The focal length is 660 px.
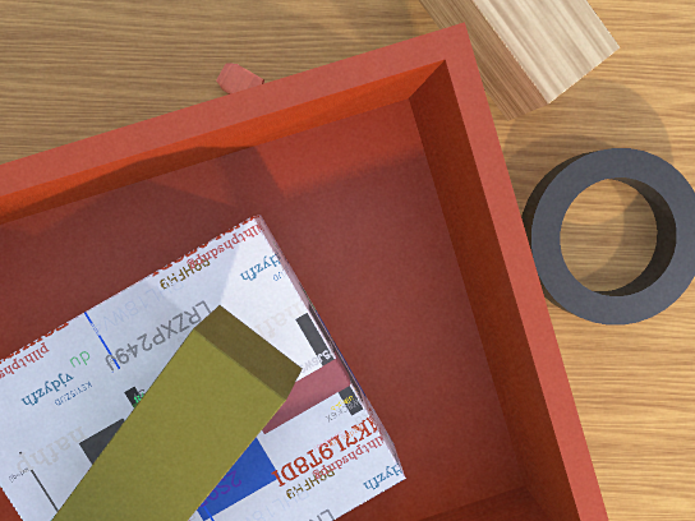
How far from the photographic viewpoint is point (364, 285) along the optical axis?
1.427ft

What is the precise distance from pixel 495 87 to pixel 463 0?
67 millimetres

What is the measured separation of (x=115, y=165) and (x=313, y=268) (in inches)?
6.05

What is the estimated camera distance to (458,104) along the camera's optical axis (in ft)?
1.025

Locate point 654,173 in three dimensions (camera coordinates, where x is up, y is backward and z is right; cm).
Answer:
(5.6, -41.8, 19.5)

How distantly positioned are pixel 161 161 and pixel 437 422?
24.6 centimetres

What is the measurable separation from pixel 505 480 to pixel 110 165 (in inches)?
12.82

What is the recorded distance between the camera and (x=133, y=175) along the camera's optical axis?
380 millimetres

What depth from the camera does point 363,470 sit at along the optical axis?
1.265ft

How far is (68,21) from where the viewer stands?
41.3cm

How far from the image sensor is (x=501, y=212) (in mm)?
317

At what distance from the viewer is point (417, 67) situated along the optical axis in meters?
0.309

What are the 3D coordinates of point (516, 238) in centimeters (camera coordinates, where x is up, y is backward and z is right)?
(1.1, -31.9, 8.2)

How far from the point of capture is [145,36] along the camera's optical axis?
416 mm

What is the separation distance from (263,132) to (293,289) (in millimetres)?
90

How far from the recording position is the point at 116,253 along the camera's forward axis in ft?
1.392

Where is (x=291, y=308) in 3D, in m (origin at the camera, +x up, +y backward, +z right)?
(-0.027, -0.375, -0.031)
